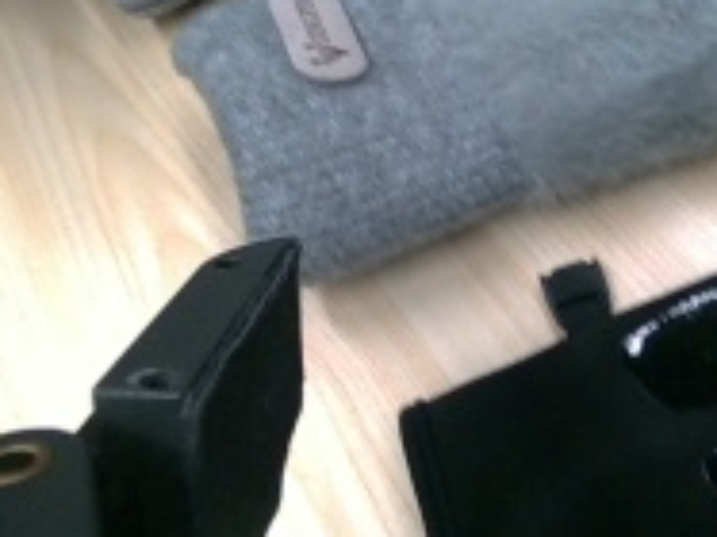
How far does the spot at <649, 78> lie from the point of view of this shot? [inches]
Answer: About 6.6 inches
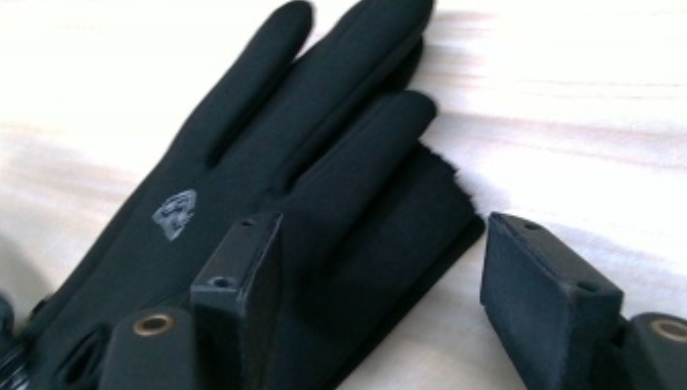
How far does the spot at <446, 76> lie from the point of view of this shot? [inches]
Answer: About 5.9 inches
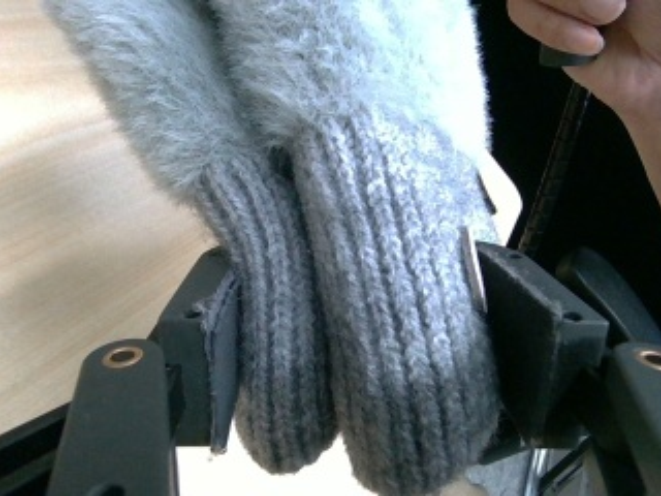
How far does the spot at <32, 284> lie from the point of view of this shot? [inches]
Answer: About 6.4 inches
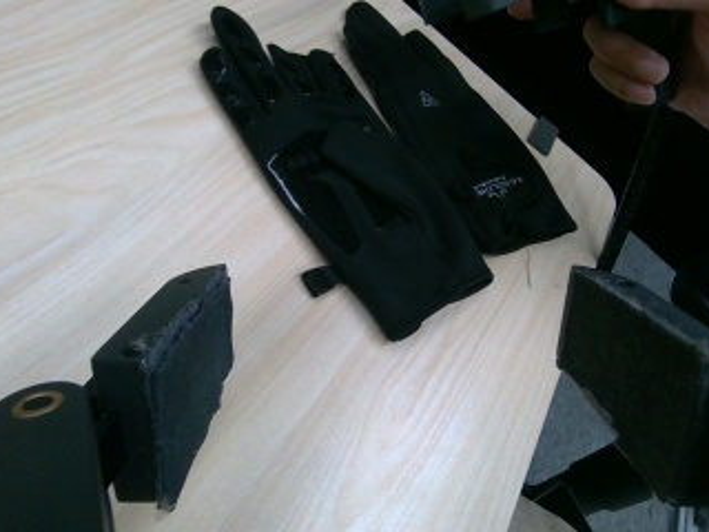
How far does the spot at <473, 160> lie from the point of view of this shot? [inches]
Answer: About 12.5 inches
